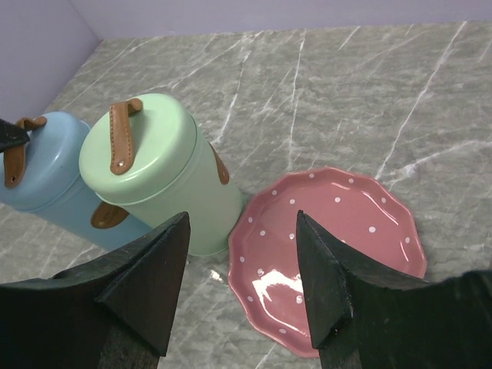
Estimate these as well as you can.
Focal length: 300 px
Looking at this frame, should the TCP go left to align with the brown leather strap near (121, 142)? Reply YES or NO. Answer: YES
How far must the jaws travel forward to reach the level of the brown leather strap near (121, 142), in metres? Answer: 0.098 m
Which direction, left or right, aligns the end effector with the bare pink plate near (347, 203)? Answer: right
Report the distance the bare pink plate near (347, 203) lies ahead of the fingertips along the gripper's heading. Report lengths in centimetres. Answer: 11.8 cm
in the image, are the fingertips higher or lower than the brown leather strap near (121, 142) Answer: lower
